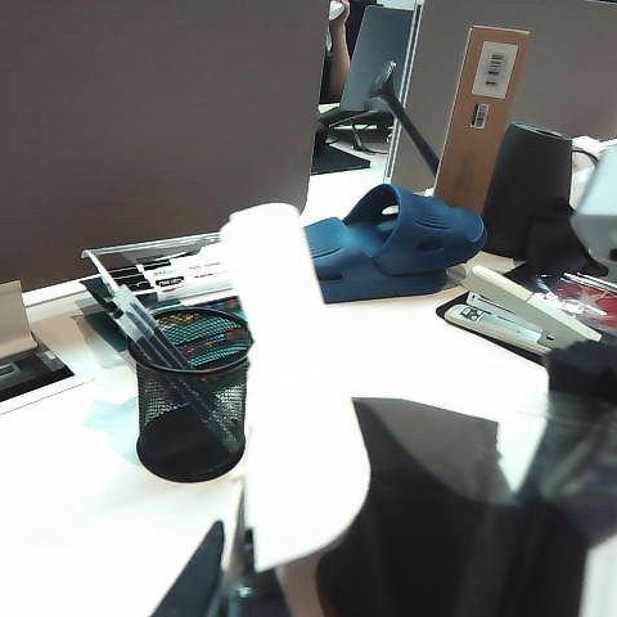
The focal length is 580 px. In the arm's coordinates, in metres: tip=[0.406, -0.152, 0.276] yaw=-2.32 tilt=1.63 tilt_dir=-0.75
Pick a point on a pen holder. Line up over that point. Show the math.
Pen holder: pixel (192, 408)
Spot straight below the gripper: (232, 543)
Error right in the picture: about -0.064 m
Error up in the picture: about 0.294 m
Picture right, in the arm's axes = (cos(yaw), sin(yaw)) = (cos(-2.32), sin(-2.32)) = (-0.681, -0.732)
Picture up, in the arm's axes = (-sin(yaw), cos(yaw)) = (0.732, -0.681)
Move = error right * picture right + error up * picture up = -0.064 * (-0.681, -0.732) + 0.294 * (0.732, -0.681) = (0.259, -0.153) m
New position = tip + move = (0.406, -0.152) + (0.259, -0.153) = (0.665, -0.305) m
Length of the move = sqrt(0.259^2 + (-0.153)^2) = 0.301 m
Lined up to begin with (within 0.02 m)? 0.301 >= 0.02, so no
